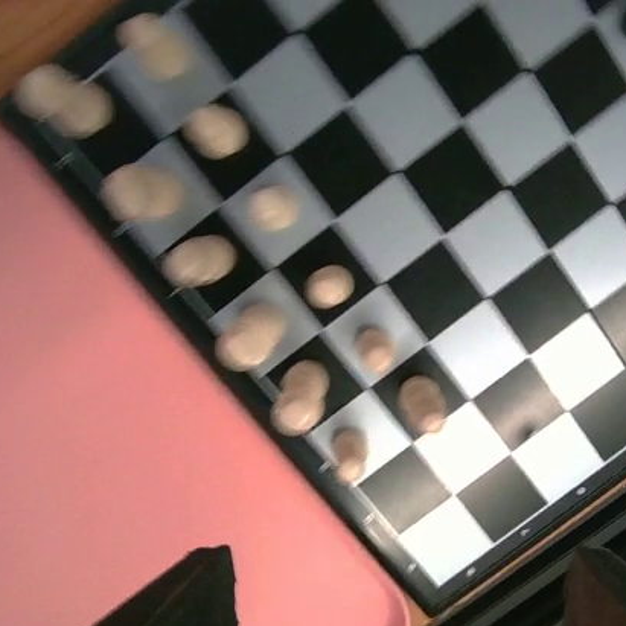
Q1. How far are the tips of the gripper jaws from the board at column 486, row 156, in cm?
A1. 18.9 cm

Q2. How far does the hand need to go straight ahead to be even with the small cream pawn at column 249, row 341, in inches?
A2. 5.0 in

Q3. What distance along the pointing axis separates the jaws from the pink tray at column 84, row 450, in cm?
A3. 15.0 cm

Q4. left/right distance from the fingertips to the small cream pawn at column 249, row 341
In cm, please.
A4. left by 5.5 cm

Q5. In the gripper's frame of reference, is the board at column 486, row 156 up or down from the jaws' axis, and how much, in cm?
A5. up by 4.9 cm

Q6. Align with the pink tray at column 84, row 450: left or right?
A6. left

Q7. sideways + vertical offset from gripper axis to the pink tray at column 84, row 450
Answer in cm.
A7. left by 14.1 cm, then down by 7.2 cm

